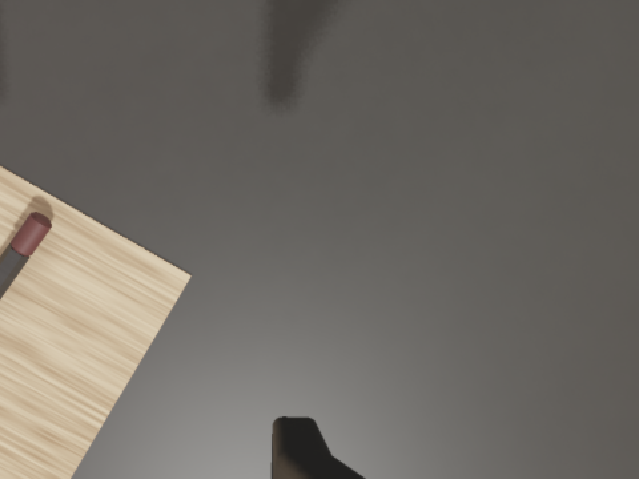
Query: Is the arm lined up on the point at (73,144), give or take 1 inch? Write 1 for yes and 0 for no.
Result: 0
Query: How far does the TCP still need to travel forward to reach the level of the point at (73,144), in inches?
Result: The point at (73,144): 4.0 inches.
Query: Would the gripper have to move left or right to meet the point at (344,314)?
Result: Pretty sure it's right.
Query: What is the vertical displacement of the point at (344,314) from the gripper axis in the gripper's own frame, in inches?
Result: 0.1 inches up.
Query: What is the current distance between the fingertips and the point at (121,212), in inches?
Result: My estimate: 4.3 inches.
